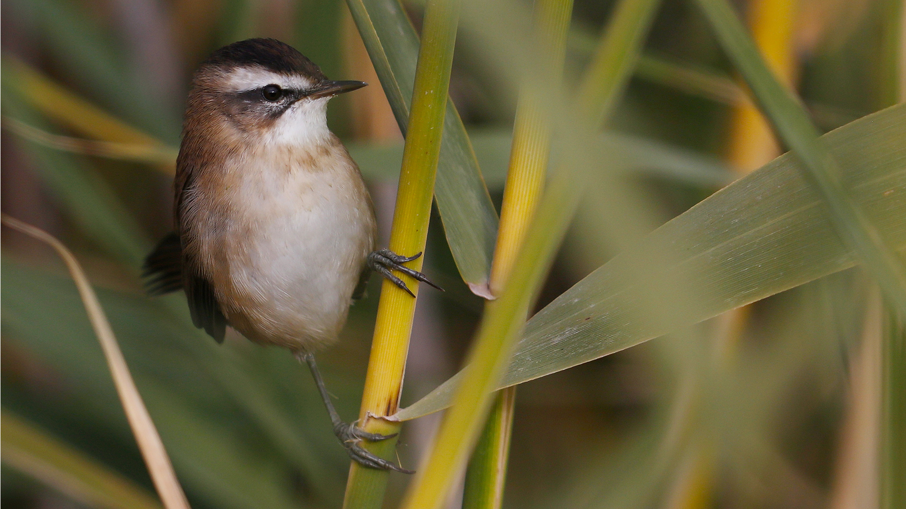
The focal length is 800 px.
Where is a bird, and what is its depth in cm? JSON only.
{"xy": [270, 212], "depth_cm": 15.7}
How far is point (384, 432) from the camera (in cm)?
11.8
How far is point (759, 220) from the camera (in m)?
0.104
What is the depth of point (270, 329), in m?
0.172
